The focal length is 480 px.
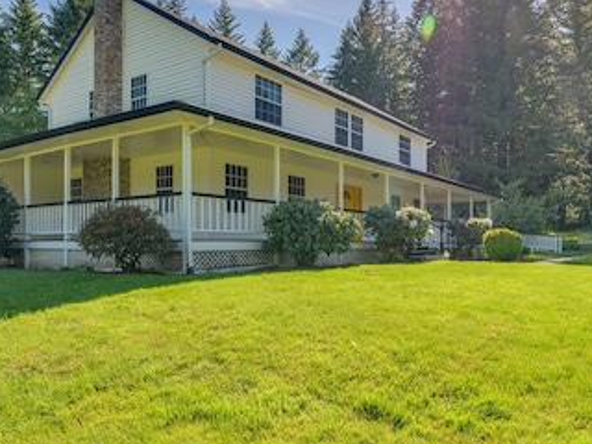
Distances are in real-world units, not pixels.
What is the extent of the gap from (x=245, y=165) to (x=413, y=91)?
2990 centimetres

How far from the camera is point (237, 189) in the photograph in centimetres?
1651

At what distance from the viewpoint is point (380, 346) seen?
16.1 ft

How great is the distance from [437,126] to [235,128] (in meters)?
30.4

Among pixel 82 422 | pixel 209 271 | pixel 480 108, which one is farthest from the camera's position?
pixel 480 108

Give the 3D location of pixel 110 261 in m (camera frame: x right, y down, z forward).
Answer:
(-4.46, 1.03, 12.82)

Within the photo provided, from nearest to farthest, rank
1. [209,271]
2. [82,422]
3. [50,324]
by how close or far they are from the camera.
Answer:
[82,422]
[50,324]
[209,271]

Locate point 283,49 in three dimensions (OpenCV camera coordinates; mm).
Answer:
(-710, -16565, 47746)

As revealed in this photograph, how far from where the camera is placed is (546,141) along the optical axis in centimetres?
3246

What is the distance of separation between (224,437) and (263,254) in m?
9.50

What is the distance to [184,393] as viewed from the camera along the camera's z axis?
4.48m

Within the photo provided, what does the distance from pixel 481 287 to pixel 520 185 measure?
2725cm

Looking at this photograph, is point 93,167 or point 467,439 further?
point 93,167

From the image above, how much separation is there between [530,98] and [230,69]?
26.8m

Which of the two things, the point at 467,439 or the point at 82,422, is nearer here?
the point at 467,439

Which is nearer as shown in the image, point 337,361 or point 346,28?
point 337,361

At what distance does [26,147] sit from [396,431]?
49.6 ft

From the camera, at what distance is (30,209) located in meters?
15.8

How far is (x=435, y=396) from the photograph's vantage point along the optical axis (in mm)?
3907

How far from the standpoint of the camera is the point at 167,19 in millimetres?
16135

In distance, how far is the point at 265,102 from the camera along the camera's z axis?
16.6m

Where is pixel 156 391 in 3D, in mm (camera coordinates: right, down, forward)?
(-1230, 1562, 4593)

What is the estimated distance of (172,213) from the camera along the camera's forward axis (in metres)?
12.1
